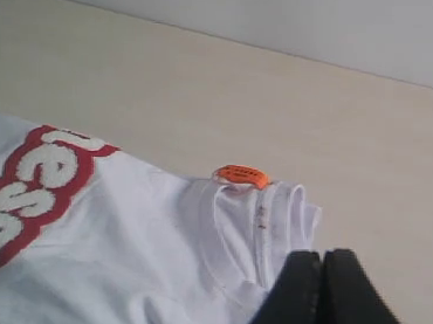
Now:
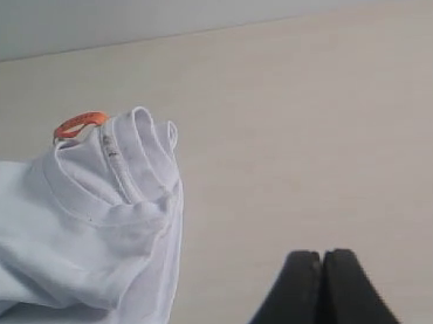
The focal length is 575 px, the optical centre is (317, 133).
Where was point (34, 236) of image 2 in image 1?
[176, 286]
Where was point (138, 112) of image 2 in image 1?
[297, 191]
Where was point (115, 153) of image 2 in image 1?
[264, 227]
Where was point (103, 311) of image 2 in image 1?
out of view
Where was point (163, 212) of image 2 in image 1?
hidden
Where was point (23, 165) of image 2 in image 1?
[183, 182]
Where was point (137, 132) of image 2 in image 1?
[289, 212]
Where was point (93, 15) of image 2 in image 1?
[279, 23]
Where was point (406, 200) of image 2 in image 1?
out of view
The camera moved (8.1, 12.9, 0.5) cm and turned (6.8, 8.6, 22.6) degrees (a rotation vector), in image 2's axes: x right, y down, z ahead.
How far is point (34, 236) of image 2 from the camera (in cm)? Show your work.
In image 1: (176, 286)
Lens distortion: small
Corrected for the turn = (176, 286) rotated by (-6.8, -8.6, -22.6) degrees = (165, 433)
Parallax in y = 433 - 236 = 197 px
Pixels from centre = 433 - 133 = 300 px
Depth = (focal length * move down - pixels from centre * move ahead) / parallax = (575 * 12.9 - 300 * 0.5) / 197 = (7417.5 - 150) / 197 = 7267.5 / 197 = 36.9 cm
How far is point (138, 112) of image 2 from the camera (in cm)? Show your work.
In image 1: (297, 191)
Lens distortion: small
Corrected for the turn = (297, 191) rotated by (-6.8, -8.6, -22.6) degrees = (249, 281)
Parallax in y = 281 - 112 = 169 px
Pixels from centre = 281 - 133 = 148 px
Depth = (focal length * move down - pixels from centre * move ahead) / parallax = (575 * 12.9 - 148 * 0.5) / 169 = (7417.5 - 74) / 169 = 7343.5 / 169 = 43.5 cm
